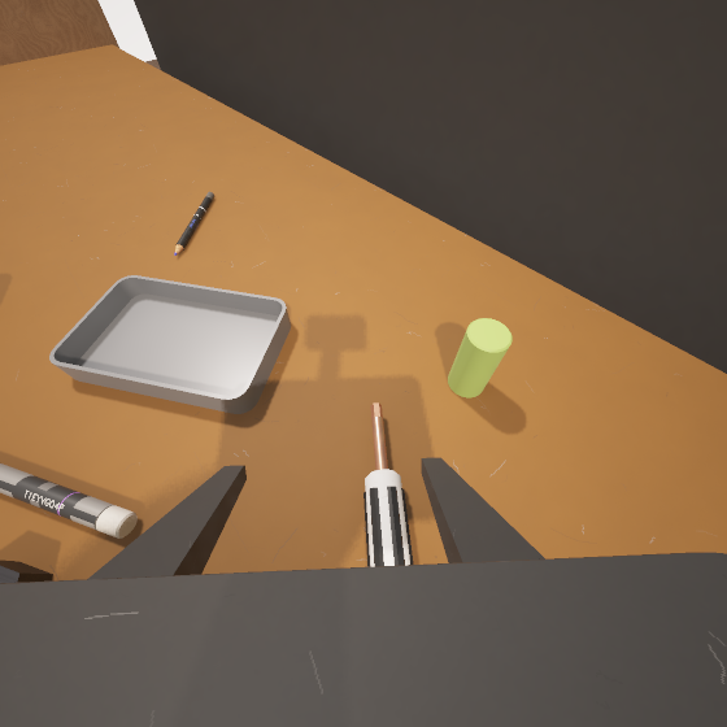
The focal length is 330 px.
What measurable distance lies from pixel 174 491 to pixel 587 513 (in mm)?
242

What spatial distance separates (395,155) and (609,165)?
265 mm

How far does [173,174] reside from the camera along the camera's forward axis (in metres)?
0.408

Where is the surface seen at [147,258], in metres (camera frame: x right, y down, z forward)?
(-0.210, -0.101, 0.316)

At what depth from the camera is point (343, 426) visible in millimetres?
218

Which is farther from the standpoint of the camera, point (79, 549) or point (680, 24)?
point (680, 24)

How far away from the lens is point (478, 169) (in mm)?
380

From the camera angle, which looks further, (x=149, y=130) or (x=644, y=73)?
(x=149, y=130)

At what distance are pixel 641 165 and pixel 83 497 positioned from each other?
1.542 ft

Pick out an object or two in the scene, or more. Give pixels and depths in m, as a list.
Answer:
- screwdriver [384, 506]: 0.170 m
- marker [66, 503]: 0.179 m
- pen [194, 223]: 0.337 m
- cylinder [478, 356]: 0.191 m
- tray [178, 343]: 0.254 m

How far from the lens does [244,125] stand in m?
0.490

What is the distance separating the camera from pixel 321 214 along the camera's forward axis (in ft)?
1.173

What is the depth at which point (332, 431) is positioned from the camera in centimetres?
21.6

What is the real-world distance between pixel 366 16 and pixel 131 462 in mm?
511

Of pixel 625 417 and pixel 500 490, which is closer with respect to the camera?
pixel 500 490

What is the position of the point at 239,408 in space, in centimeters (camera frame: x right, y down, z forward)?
(-8.3, 3.0, 21.7)

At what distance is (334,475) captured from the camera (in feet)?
0.657

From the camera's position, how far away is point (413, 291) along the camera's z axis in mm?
290
